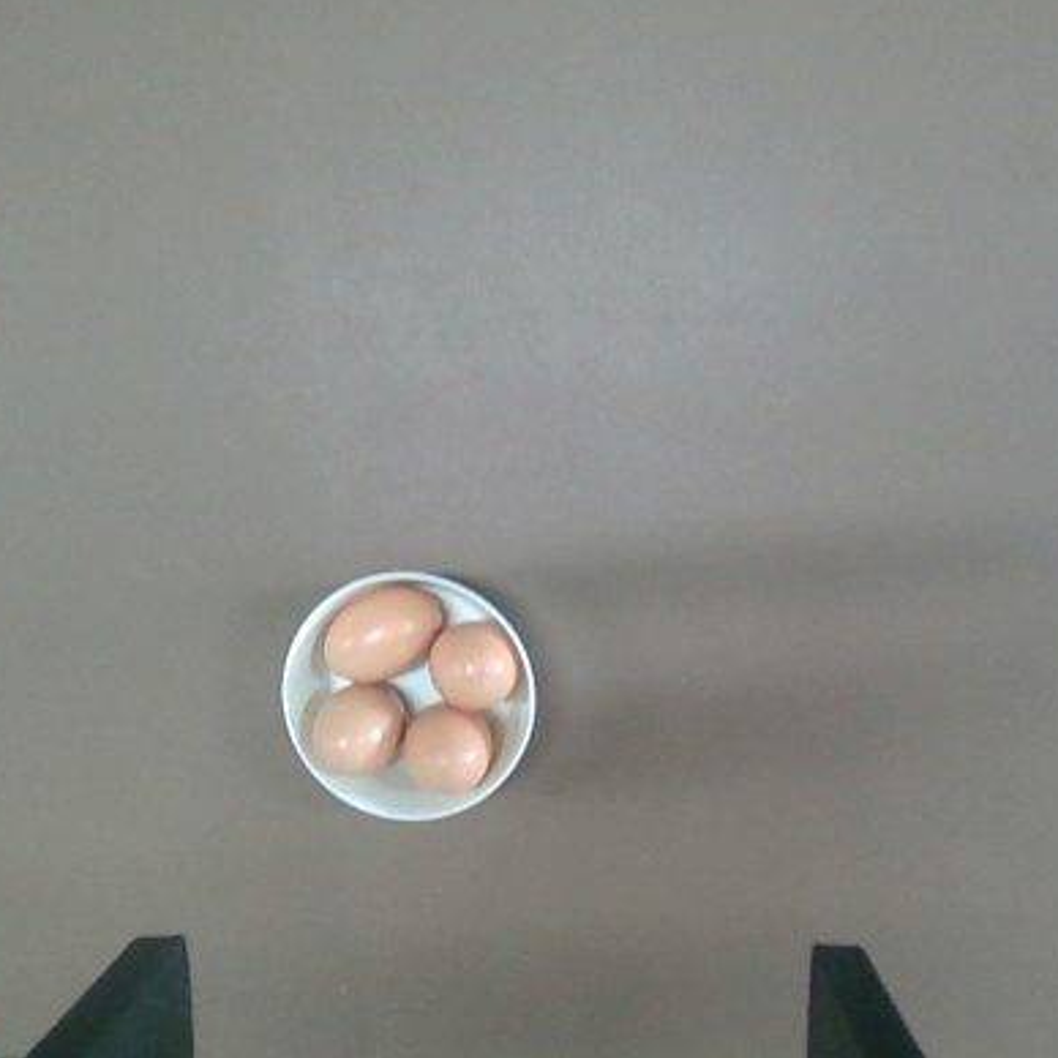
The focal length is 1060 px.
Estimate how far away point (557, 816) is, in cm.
55.0
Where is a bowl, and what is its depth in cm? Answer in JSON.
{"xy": [388, 792], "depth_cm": 50.8}
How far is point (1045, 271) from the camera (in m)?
0.498
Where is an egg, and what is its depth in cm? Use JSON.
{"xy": [383, 633], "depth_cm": 49.6}
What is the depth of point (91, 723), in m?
0.550
